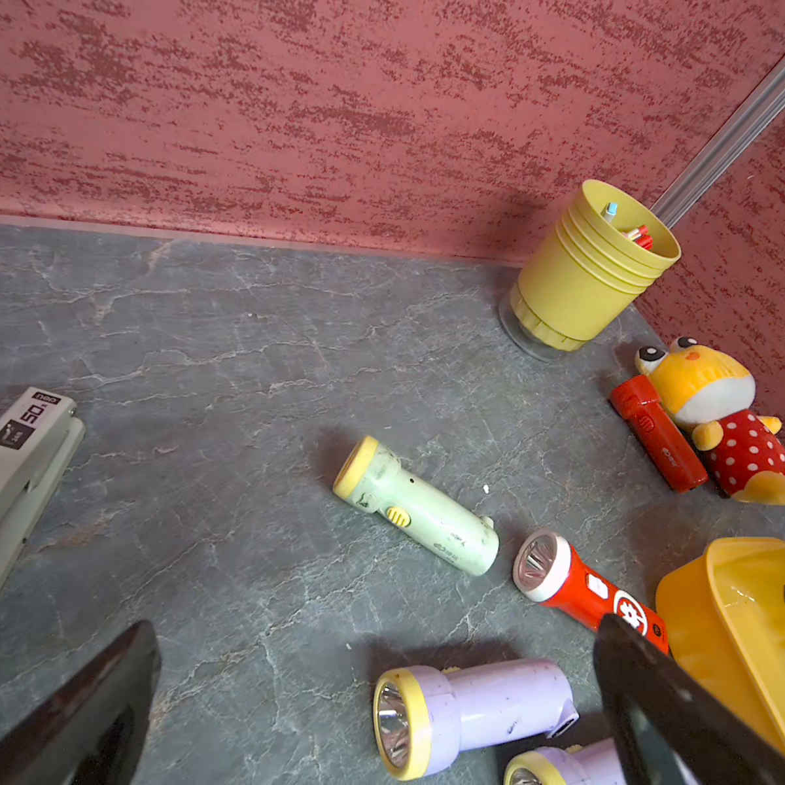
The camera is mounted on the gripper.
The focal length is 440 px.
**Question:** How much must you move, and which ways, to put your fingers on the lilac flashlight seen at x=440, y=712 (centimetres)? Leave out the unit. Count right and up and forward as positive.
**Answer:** [3, -15, 7]

